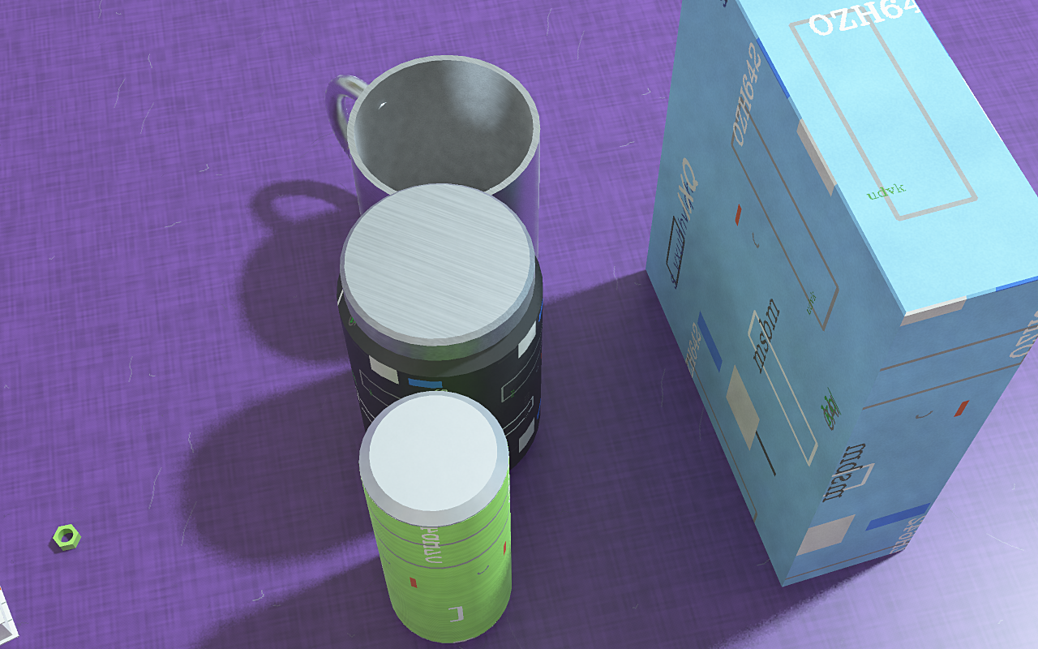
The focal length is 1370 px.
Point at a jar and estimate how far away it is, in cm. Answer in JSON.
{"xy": [444, 306], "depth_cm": 51.7}
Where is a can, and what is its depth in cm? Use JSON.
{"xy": [440, 513], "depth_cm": 47.1}
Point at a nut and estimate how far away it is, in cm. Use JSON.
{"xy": [64, 531], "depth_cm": 60.9}
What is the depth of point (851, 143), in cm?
43.7
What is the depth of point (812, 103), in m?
0.445
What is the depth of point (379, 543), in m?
0.520
